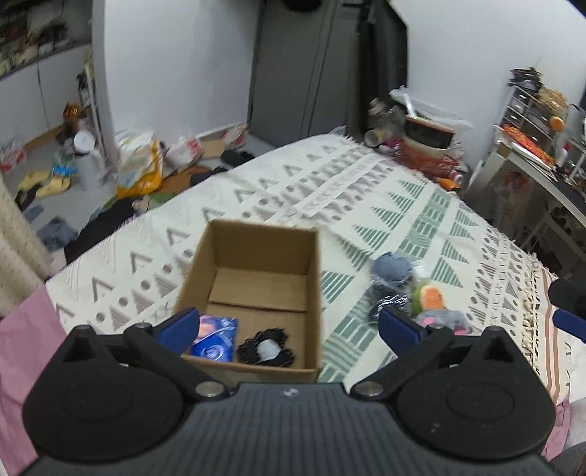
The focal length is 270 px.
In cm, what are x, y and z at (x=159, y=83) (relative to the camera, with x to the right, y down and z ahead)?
(-62.6, -76.8, 103.2)

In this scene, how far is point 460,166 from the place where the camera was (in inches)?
34.26

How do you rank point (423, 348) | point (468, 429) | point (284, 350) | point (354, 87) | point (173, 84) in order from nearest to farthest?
point (468, 429) → point (423, 348) → point (284, 350) → point (354, 87) → point (173, 84)

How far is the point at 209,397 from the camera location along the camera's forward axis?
57mm

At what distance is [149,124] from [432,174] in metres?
1.21

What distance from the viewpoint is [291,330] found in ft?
1.14

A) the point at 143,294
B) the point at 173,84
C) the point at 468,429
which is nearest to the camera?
the point at 468,429

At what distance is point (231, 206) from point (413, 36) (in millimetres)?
1037

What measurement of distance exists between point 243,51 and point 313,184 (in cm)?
123.7

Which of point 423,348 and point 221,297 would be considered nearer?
point 423,348

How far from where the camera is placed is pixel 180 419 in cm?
4.8

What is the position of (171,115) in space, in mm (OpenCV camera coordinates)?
(-609, -660, 1201)

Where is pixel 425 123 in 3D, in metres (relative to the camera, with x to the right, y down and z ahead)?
(0.365, -0.324, 0.615)

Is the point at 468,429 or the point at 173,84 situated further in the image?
the point at 173,84

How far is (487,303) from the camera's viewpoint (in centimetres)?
41.2

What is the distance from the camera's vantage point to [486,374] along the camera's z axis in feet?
0.18

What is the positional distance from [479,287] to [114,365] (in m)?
0.56

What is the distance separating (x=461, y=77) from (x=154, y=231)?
115.6cm

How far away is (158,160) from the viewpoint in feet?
3.66

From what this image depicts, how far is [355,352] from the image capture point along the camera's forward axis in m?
0.33

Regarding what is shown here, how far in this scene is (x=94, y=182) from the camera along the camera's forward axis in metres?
1.10

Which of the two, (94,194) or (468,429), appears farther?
(94,194)

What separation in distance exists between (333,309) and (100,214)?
970mm
